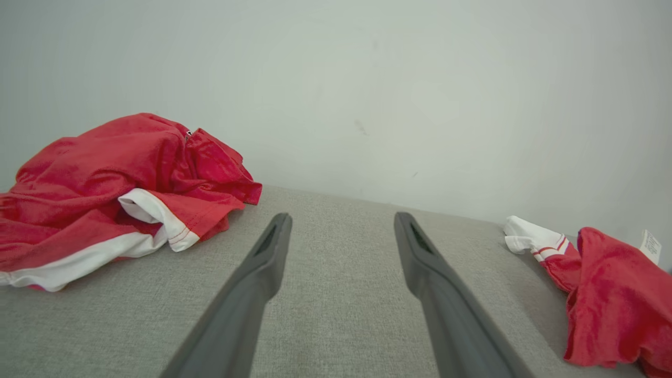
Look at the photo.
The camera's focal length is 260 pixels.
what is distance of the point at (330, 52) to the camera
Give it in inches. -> approx. 19.5 inches
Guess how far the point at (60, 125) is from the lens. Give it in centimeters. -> approx. 51.0 centimeters
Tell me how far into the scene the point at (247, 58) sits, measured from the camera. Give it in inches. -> approx. 19.2 inches
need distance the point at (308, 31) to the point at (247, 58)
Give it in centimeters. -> approx. 12.8 centimeters
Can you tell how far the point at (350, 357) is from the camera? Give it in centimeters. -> approx. 18.6 centimeters
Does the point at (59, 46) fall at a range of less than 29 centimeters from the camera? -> no
